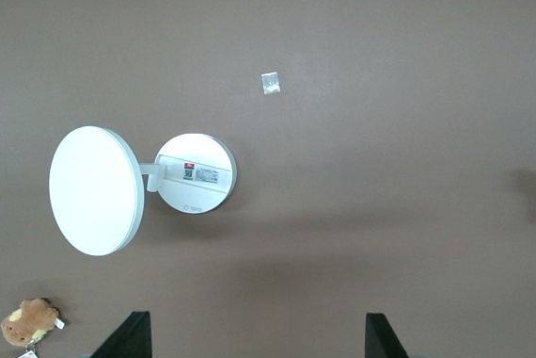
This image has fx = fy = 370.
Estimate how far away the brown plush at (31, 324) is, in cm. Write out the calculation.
Physical span ~ 5.7 cm
Edges: (17, 309), (42, 336)
Span in pixels = sqrt((42 - 17)**2 + (336 - 309)**2) = 37 px
Depth = focal length * physical span / span in pixels = 370 * 5.7 / 37 = 57.0 cm
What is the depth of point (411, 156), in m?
0.547
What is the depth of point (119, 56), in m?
0.543
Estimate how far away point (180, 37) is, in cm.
53.7
